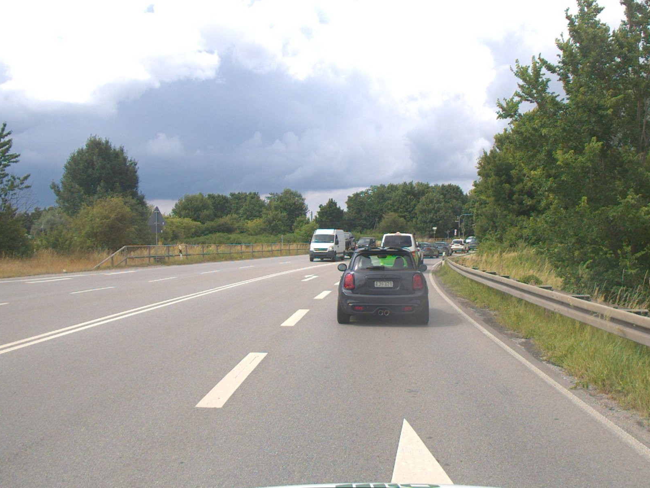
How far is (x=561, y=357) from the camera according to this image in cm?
822

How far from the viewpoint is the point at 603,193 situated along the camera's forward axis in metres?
15.6

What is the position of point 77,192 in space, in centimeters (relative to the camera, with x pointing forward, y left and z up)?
(7318, 2715, 544)

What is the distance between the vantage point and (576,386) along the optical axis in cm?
681

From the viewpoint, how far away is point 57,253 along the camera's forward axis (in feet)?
148

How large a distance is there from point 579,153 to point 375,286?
24.1ft

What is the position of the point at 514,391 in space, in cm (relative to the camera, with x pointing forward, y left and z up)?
(671, -196, -146)

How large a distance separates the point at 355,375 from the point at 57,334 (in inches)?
227

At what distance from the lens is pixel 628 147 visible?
45.2 ft

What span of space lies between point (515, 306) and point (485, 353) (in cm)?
454

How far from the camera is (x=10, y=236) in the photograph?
4126 centimetres

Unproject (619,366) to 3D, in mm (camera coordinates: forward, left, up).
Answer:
(6881, -3139, -1247)

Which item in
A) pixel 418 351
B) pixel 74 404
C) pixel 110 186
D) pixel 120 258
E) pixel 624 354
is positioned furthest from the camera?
pixel 110 186

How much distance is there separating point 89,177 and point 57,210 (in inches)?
195

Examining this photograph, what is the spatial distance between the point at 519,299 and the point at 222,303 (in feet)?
23.6

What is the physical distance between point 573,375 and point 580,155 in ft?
29.7

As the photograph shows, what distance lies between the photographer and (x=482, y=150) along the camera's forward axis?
154ft

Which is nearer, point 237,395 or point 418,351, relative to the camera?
point 237,395

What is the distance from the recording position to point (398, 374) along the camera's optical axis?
7.73 m

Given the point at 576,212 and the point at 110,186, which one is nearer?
the point at 576,212

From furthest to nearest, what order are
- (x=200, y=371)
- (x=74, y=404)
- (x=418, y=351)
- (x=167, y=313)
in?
(x=167, y=313) → (x=418, y=351) → (x=200, y=371) → (x=74, y=404)

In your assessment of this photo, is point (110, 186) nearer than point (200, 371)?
No

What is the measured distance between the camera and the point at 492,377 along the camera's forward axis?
7506mm
